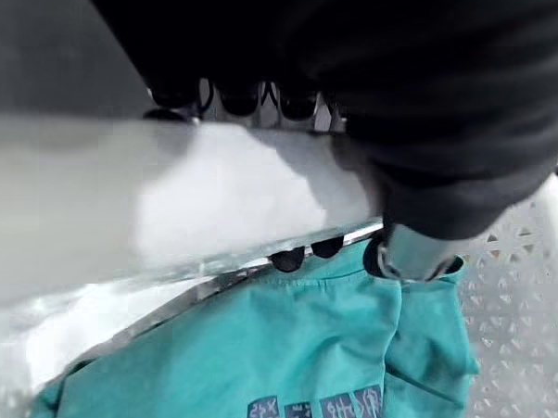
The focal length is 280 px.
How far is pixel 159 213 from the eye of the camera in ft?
0.210

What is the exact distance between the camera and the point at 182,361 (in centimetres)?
15.4

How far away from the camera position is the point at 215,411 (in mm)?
152

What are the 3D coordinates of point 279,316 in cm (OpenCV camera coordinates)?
(0.0, 7.0, 18.1)

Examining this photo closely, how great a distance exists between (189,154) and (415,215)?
58mm

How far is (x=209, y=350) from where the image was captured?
0.160 metres

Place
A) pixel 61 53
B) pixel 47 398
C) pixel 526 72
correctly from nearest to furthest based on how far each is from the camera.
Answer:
pixel 526 72 → pixel 47 398 → pixel 61 53

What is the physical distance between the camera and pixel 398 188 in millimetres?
69

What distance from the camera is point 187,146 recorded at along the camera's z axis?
0.217 feet

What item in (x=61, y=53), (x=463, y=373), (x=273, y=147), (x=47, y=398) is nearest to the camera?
(x=273, y=147)

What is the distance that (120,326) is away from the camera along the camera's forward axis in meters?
0.162

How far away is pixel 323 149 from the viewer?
7.6cm

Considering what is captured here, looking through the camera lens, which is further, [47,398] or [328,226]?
[47,398]

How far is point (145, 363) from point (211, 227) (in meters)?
0.127

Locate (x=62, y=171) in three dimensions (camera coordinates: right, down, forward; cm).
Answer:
(-4.3, -0.7, 5.6)

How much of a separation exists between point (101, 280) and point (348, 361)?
0.569 feet

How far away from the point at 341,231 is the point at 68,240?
7.1cm

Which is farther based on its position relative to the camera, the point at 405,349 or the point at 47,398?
the point at 405,349

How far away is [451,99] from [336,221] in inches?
1.76

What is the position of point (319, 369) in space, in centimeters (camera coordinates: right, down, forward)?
(2.6, 10.4, 17.8)

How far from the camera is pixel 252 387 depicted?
163mm

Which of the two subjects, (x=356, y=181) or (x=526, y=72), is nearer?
(x=526, y=72)

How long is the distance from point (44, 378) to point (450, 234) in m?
0.199
